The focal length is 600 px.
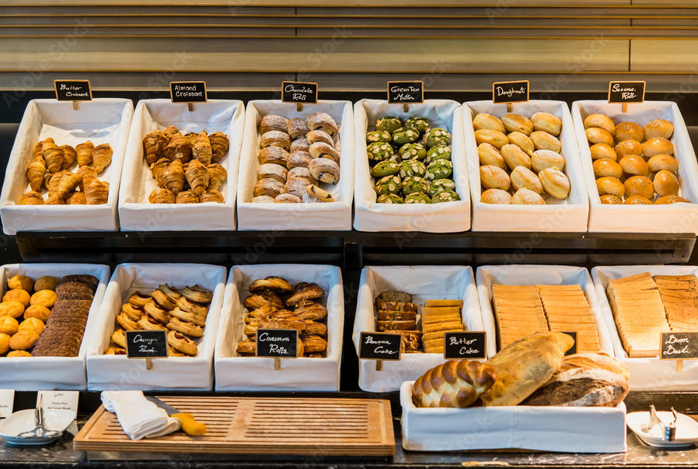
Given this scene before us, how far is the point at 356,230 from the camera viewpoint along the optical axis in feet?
9.89

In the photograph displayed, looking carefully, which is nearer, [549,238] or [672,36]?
[549,238]

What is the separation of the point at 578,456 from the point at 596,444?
9 centimetres

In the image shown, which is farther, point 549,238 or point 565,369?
point 549,238

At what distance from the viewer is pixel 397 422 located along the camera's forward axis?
274 cm

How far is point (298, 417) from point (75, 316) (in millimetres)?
1242

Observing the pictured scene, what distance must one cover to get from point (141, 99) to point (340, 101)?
3.77ft

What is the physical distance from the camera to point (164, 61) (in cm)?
394

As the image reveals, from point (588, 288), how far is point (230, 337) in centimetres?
184

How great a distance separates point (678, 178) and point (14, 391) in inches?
137

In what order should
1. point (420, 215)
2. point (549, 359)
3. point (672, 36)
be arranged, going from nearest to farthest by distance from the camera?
point (549, 359)
point (420, 215)
point (672, 36)

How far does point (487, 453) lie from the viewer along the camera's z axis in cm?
249

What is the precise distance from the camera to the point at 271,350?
271 centimetres

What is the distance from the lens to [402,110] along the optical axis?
137 inches

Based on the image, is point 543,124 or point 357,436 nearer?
point 357,436

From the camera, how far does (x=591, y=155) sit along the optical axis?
3251 millimetres

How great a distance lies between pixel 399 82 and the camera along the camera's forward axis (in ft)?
11.1

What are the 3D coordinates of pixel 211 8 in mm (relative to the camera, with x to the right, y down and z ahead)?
(-898, -1473, 3913)

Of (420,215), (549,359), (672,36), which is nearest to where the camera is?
(549,359)

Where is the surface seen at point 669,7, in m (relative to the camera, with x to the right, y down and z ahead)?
(2.05, -1.45, 3.82)

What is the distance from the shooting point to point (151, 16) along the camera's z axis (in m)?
3.93

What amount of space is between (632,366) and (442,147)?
4.75 ft

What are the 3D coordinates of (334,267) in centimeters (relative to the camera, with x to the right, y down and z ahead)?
(-8, 18, 321)
